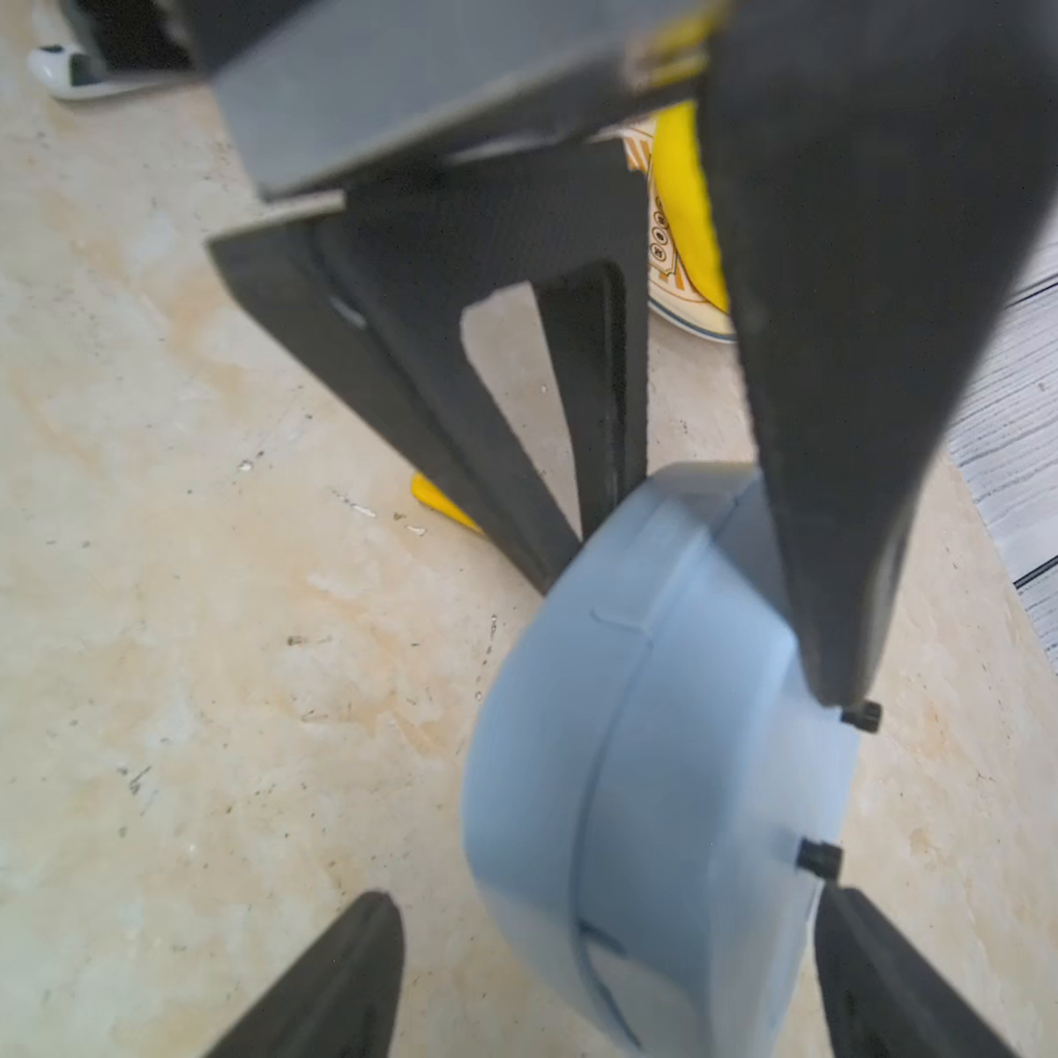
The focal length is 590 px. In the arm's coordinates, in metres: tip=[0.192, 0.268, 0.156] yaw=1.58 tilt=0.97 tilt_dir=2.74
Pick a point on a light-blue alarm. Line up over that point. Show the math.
Light-blue alarm: at (647, 778)
Spot straight below the gripper: (405, 855)
Error right in the picture ≈ -0.012 m (measured parallel to the ground, though from here the point appears right of the landing spot)
Error up in the picture ≈ 0.015 m
Picture right, in the arm's axes = (cos(yaw), sin(yaw)) = (cos(1.58), sin(1.58)) = (-0.009, 1.000)
Picture up, in the arm's axes = (-sin(yaw), cos(yaw)) = (-1.000, -0.009)
Move = error right × picture right + error up × picture up = -0.012 × (-0.009, 1.000) + 0.015 × (-1.000, -0.009) = (-0.015, -0.012) m
New position = tip + move = (0.192, 0.268) + (-0.015, -0.012) = (0.177, 0.256) m
Length of the move = √((-0.015)² + (-0.012)²) = 0.019 m
Lined up to begin with (within 0.02 m)? 0.019 < 0.02, so yes
